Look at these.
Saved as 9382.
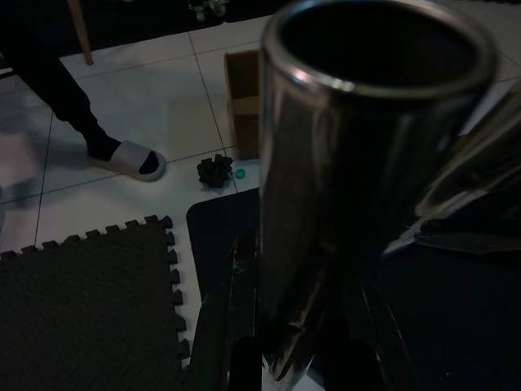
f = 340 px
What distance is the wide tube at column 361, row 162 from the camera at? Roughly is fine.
approximately 0.04 m

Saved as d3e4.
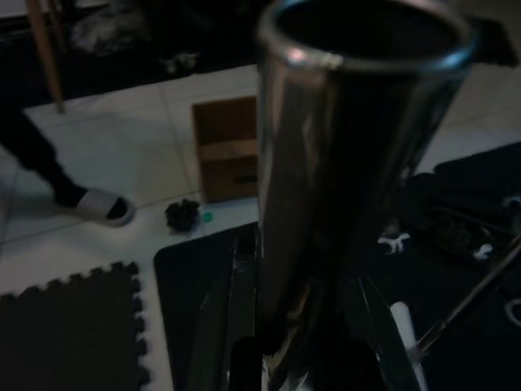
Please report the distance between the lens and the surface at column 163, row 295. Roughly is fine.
approximately 0.83 m

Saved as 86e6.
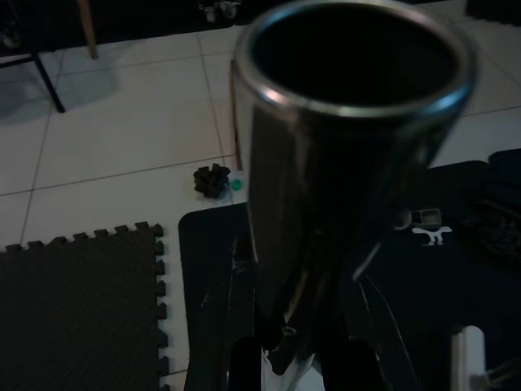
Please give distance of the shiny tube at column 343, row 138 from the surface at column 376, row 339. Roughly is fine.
approximately 0.04 m

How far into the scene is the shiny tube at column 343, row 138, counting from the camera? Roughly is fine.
approximately 0.04 m

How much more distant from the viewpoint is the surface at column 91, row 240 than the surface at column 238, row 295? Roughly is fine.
approximately 0.78 m

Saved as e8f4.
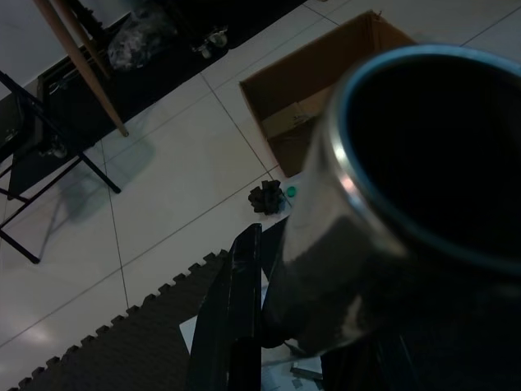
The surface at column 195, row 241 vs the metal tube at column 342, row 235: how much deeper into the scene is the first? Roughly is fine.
approximately 0.95 m

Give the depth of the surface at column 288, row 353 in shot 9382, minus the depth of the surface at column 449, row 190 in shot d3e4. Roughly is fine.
-0.92 m

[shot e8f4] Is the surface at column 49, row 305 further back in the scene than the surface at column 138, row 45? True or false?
false

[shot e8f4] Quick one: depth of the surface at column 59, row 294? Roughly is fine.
approximately 1.10 m

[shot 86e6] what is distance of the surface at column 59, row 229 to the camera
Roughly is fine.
approximately 0.89 m

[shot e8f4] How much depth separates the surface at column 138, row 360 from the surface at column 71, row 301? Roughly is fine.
approximately 0.22 m

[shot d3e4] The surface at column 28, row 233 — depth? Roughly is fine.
approximately 0.98 m

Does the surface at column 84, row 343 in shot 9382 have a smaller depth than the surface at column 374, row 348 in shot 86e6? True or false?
false

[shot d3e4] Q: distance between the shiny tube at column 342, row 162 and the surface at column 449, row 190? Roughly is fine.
approximately 1.11 m

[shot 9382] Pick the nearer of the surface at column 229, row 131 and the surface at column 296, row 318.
the surface at column 296, row 318

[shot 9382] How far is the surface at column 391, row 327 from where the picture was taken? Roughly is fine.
approximately 0.07 m

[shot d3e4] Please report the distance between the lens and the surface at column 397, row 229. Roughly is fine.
approximately 0.92 m

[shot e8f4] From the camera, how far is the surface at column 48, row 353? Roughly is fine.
approximately 0.99 m

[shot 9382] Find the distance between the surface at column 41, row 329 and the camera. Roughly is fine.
approximately 0.75 m

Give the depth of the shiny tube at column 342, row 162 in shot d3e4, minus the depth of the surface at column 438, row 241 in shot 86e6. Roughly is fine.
-0.78 m

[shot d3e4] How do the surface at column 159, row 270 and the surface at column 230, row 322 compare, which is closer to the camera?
the surface at column 230, row 322

